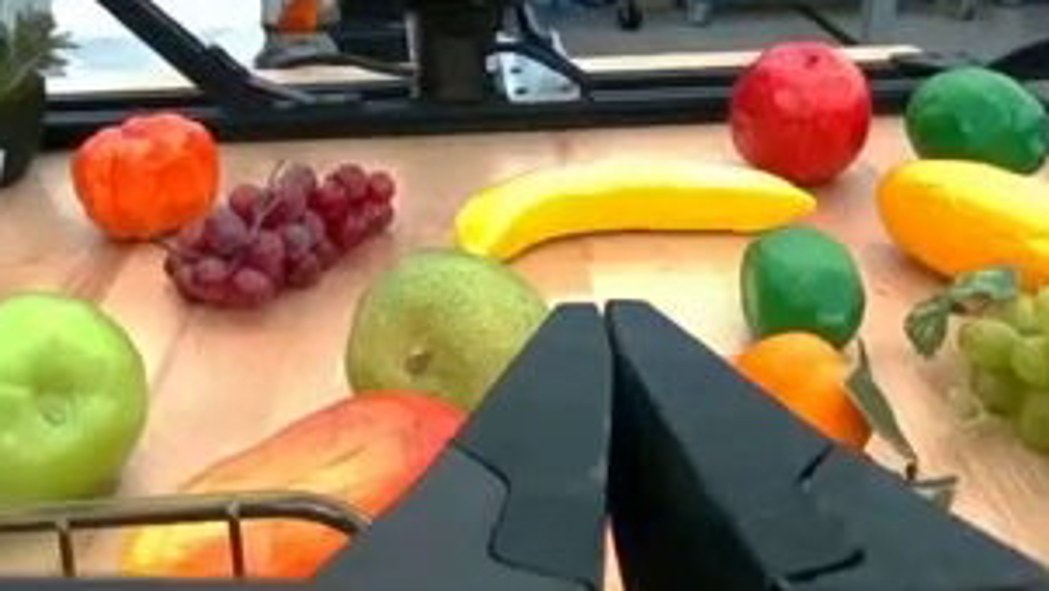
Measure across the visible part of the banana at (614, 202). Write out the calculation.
Real span: about 17.4 cm
Endpoints: (457, 220), (789, 184)
Span in pixels = sqrt((789 - 457)^2 + (220 - 184)^2) = 334 px
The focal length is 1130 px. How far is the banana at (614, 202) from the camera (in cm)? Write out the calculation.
Depth = focal length * real span / span in pixels = 1130 * 17.4 / 334 = 58.9 cm
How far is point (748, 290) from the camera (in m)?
0.468
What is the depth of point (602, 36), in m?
4.298
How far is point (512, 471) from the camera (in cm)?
7.0
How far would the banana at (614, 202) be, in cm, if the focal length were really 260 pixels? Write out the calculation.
Depth = focal length * real span / span in pixels = 260 * 17.4 / 334 = 13.5 cm
